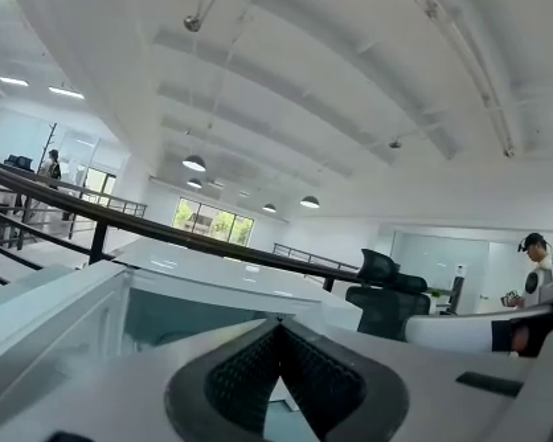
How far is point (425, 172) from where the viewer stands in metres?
4.22

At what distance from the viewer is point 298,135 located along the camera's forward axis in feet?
15.71

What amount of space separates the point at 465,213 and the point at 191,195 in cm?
725.0

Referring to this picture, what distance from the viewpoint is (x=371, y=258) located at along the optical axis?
106.2 cm

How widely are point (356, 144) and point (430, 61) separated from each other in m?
2.58

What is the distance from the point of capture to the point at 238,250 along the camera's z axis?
1.06 meters

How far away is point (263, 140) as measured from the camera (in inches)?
203.76

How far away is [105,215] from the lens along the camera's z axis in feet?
2.56

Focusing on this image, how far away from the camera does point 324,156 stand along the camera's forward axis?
539.8 centimetres

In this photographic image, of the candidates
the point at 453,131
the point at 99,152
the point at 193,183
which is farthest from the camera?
the point at 193,183

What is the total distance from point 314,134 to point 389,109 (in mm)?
1886

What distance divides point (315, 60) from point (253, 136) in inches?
111.48

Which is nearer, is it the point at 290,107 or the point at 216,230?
the point at 290,107

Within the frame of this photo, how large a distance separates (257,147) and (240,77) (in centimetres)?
236.7

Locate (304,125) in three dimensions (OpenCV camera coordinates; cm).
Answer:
(64.0, -218.7, 428.4)

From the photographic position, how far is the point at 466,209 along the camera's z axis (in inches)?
141.28

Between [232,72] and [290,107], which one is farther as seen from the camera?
[290,107]

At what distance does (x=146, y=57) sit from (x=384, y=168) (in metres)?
6.03

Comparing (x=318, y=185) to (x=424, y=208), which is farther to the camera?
(x=318, y=185)

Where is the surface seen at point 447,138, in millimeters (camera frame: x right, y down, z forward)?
(3306, -1624, 3010)

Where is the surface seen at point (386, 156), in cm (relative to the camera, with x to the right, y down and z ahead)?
(271.1, -159.4, 444.2)

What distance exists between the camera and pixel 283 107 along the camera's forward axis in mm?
3906

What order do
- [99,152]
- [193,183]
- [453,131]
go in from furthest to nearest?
[193,183] > [99,152] > [453,131]
